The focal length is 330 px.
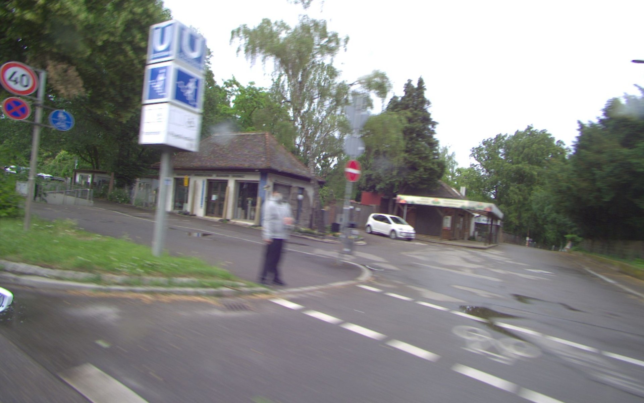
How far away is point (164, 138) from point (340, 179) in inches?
443

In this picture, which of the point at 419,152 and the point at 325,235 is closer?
the point at 325,235

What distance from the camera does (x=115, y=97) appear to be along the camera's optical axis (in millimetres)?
10630

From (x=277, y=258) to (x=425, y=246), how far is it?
14595 mm

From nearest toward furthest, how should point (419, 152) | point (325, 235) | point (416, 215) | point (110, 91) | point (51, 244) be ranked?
point (51, 244) < point (110, 91) < point (325, 235) < point (419, 152) < point (416, 215)

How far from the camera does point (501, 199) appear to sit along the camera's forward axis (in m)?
56.4

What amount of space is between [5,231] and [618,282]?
19065 mm

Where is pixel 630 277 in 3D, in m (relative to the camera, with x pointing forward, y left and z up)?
(15.69, -14.53, -3.03)

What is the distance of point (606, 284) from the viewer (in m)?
13.0

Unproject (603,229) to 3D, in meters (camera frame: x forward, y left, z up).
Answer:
(30.43, -25.74, -1.69)

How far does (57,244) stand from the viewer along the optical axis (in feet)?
18.5

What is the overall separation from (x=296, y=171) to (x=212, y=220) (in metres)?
5.88

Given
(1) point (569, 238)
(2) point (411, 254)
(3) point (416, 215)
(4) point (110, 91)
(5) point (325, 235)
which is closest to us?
(4) point (110, 91)

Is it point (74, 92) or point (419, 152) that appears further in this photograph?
point (419, 152)

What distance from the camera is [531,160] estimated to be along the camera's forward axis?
54062 millimetres

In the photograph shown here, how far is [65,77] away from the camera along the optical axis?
7699 millimetres

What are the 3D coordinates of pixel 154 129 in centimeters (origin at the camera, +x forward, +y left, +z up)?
(594, 303, 139)

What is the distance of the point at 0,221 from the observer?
7881 mm

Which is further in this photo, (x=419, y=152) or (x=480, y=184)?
(x=480, y=184)

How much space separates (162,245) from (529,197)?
57.4m

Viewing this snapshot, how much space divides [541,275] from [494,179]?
4521 centimetres

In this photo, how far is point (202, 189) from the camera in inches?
845

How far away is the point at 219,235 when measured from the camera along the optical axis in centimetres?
1241
